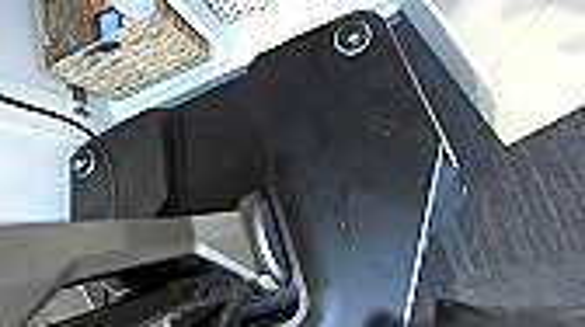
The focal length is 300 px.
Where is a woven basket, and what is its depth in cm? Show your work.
Location: (161, 46)
Edge pixels: (47, 50), (207, 50)
Size in the image = 207 - 47 = 160 px
Real size: about 36.3 cm
Distance from the camera = focal length * real size / size in the image = 300 * 36.3 / 160 = 68.1 cm
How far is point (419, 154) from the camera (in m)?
0.395
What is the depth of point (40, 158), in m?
0.628
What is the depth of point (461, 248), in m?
0.611
